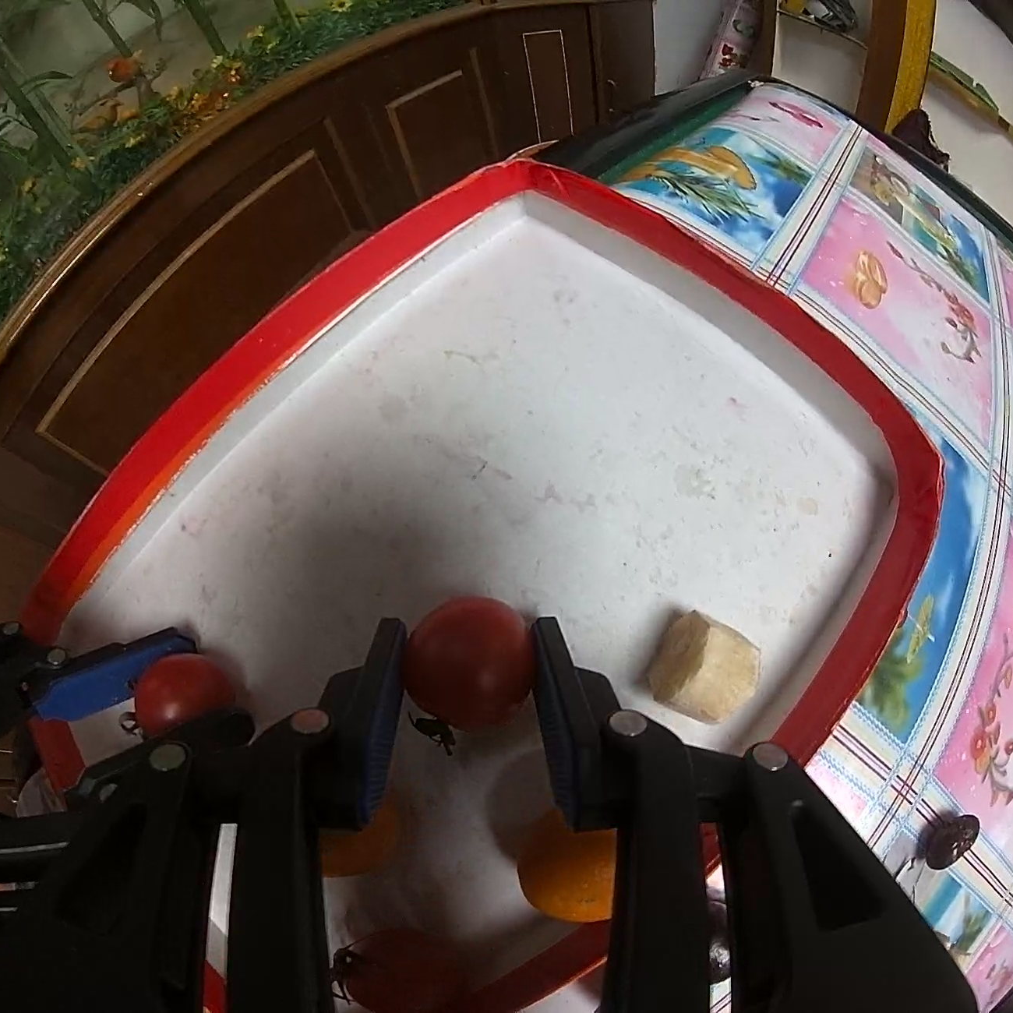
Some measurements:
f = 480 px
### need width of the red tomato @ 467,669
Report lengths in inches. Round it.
It's about 1 in across.

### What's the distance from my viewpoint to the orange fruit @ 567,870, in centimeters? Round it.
Close to 8 cm.

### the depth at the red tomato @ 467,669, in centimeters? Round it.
Around 10 cm.

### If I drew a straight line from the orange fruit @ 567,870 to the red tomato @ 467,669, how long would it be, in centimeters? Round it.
~5 cm

